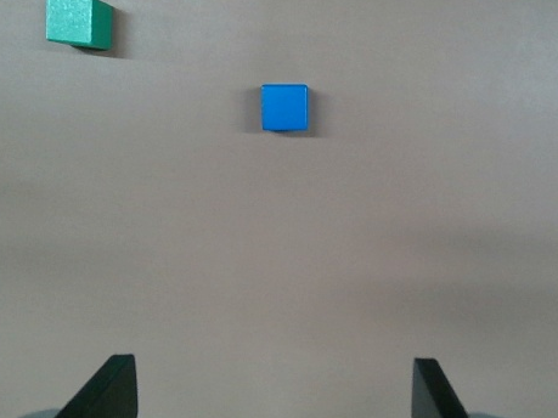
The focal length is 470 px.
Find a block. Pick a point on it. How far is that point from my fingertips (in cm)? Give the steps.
Where the fingertips would meet: pixel (279, 370), depth ≈ 16.4 cm
Block: pixel (79, 21), depth ≈ 49.0 cm
Forward = object depth - fingertip depth = 49.0 - 16.4 = 32.6 cm
Right of the fingertips ≈ -23.2 cm
Down from the fingertips ≈ -24.6 cm
Straight-line distance = √(forward² + right² + down²) = √(32.6² + (-23.2)² + (-24.6)²) = 47.0 cm
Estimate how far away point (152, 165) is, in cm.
57.6
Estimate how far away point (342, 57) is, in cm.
55.1
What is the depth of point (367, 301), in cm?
61.4
